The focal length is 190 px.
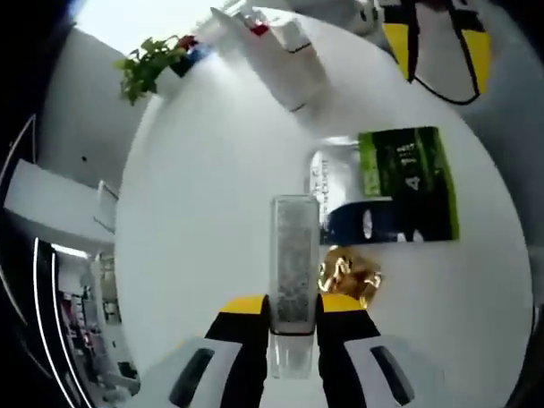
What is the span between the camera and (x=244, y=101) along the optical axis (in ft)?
1.041

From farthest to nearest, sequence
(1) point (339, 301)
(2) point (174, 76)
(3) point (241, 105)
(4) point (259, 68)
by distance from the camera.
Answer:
(2) point (174, 76)
(3) point (241, 105)
(4) point (259, 68)
(1) point (339, 301)

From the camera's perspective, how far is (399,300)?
0.124 metres

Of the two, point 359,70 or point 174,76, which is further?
point 174,76

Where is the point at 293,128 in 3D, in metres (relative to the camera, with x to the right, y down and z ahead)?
(0.026, -0.100, 0.236)

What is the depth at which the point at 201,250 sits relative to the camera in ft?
0.899

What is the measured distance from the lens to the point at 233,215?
0.826ft

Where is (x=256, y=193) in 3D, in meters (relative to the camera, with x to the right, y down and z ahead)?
(-0.020, -0.013, 0.240)

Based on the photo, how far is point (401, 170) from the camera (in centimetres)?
14.8

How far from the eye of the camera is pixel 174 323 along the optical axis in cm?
28.2

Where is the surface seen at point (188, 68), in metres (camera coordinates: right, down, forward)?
(-0.449, -0.709, 0.732)

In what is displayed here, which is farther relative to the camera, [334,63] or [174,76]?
[174,76]

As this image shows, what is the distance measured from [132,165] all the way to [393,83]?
3.334ft

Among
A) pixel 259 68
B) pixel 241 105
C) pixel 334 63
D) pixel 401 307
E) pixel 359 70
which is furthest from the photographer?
pixel 241 105

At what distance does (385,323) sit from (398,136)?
0.185 meters

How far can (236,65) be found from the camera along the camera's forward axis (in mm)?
404

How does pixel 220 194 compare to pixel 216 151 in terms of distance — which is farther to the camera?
pixel 216 151

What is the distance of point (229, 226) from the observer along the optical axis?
25.1 centimetres

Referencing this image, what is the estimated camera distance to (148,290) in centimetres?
36.8

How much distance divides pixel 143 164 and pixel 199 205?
20.11 inches

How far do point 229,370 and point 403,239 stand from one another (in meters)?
0.161

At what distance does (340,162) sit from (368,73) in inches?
6.05

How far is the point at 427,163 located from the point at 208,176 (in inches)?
12.13
